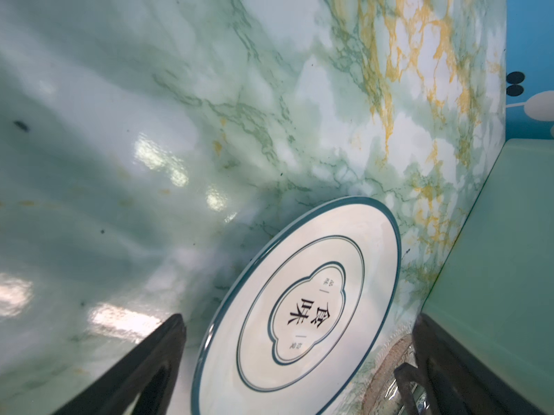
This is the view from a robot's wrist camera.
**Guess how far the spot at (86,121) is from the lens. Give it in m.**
0.083 m

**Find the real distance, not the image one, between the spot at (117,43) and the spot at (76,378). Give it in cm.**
12.4 cm

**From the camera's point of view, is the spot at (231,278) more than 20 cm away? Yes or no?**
No

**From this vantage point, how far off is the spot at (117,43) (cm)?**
8.0 cm

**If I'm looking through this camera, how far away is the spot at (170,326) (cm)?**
9.3 cm

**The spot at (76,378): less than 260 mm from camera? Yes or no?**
Yes

